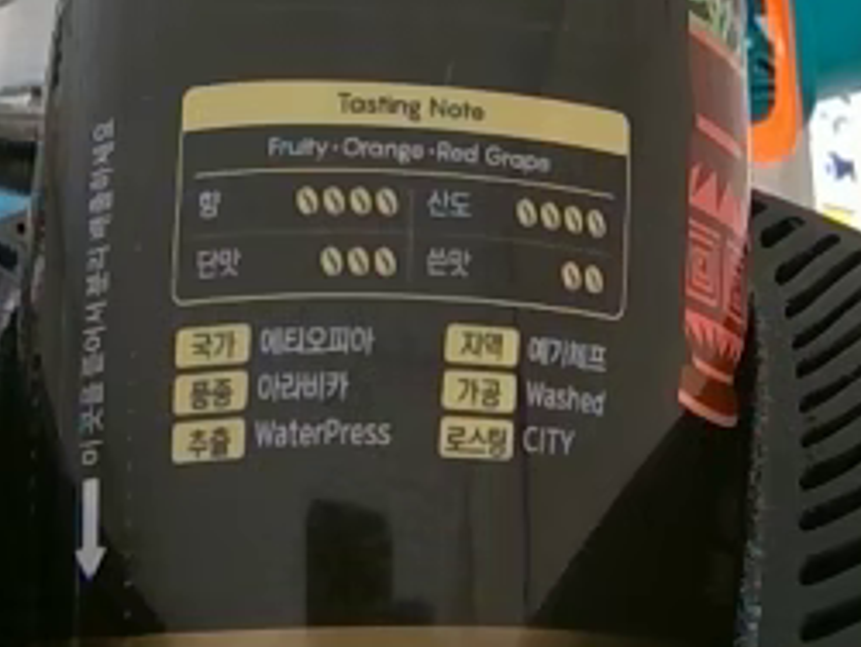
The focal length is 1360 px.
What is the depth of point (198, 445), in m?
0.088
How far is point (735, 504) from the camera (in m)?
0.097
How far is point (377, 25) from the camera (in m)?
0.093
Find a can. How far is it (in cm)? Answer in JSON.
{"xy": [384, 328], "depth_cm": 8.9}
